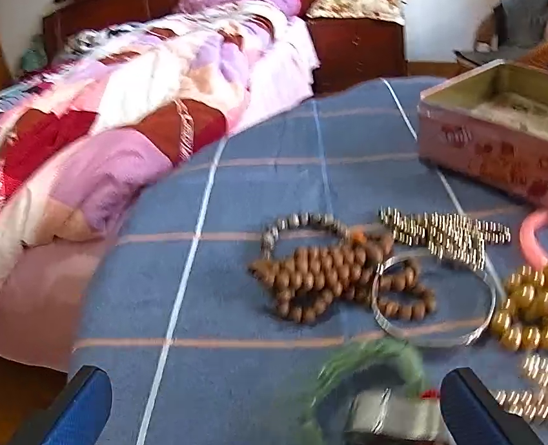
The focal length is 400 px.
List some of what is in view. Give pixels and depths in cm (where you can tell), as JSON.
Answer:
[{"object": "silver bangle", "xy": [432, 307]}, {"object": "nightstand", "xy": [357, 31], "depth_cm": 193.4}, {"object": "pink patchwork quilt", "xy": [65, 161], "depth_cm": 56.2}, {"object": "silver watch", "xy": [389, 413], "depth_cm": 13.3}, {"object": "open pink tin box", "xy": [521, 135], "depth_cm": 22.3}]

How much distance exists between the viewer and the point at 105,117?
778 mm

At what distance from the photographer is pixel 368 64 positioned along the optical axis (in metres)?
2.039

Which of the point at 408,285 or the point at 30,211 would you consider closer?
the point at 408,285

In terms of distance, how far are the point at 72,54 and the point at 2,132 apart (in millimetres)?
1580

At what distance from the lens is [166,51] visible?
0.912 meters

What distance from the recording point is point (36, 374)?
3.025ft

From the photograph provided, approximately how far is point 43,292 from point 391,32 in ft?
6.570

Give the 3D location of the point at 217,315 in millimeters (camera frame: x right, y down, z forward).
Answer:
(-30, 50, 207)

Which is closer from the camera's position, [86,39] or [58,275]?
[58,275]

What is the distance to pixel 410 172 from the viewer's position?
29.7 centimetres

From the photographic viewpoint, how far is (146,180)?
576 millimetres

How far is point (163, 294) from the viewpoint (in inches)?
8.79

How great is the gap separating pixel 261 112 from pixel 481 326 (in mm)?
1011

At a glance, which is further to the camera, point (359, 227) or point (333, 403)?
point (359, 227)

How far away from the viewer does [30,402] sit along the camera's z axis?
2.772 feet

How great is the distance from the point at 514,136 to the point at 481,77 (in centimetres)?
16.5

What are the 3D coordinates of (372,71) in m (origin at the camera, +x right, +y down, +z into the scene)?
(0.544, -0.847, 2.058)
